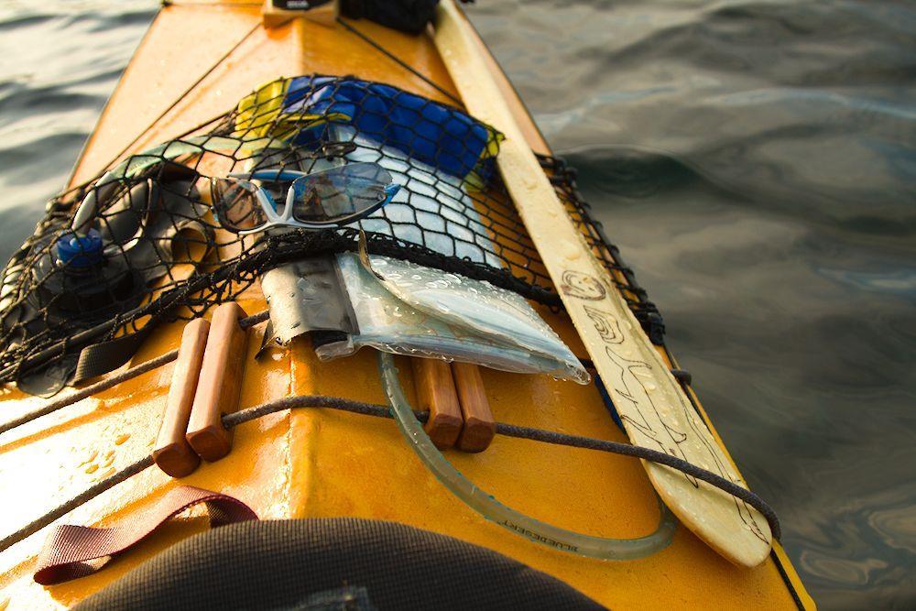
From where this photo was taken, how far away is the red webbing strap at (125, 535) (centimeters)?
Approx. 53.2 centimeters
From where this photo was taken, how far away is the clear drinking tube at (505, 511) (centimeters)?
Approx. 55.7 centimeters
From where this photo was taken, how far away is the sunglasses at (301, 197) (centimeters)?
Approx. 66.3 centimeters
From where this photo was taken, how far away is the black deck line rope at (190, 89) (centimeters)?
Approx. 104.0 centimeters
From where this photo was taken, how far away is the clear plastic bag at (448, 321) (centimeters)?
Approx. 61.1 centimeters
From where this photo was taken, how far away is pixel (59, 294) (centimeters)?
Approx. 74.4 centimeters
